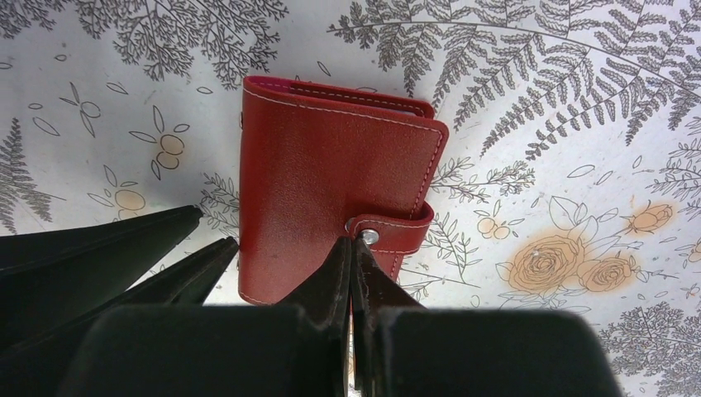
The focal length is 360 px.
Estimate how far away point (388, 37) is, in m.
0.13
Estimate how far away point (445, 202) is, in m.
0.17
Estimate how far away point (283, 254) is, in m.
0.16
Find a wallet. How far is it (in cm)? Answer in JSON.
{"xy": [341, 145], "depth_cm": 13.2}
